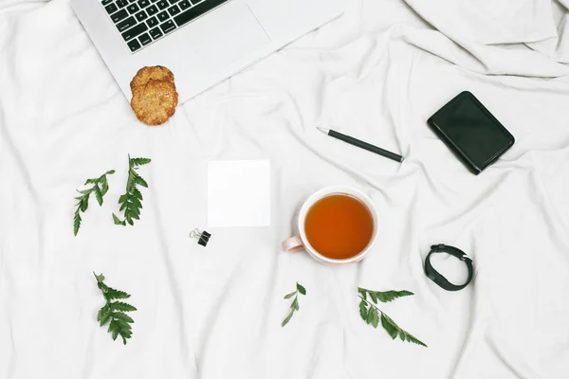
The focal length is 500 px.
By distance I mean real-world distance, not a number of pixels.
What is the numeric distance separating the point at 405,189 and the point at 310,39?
281 millimetres

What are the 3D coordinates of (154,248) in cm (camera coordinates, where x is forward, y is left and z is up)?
(73, 19, -9)

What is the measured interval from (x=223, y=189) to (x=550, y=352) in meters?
0.52

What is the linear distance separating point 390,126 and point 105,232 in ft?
1.49

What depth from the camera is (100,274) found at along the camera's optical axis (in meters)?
0.72

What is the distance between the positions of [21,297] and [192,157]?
1.04 feet

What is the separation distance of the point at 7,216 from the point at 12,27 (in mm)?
300

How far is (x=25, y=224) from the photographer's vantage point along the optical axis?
2.44 ft

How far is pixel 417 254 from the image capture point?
720 millimetres

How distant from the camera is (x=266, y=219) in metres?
0.74

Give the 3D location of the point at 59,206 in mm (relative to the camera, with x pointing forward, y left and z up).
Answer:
(750, 336, -25)

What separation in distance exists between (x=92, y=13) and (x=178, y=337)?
1.65 feet

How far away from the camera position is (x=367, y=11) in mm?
813

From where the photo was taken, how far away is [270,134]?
771 mm

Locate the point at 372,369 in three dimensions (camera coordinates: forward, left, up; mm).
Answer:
(692, -121, -248)

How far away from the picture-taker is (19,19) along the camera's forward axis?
794mm

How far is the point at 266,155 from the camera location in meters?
0.76

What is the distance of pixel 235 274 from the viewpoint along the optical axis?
73 cm
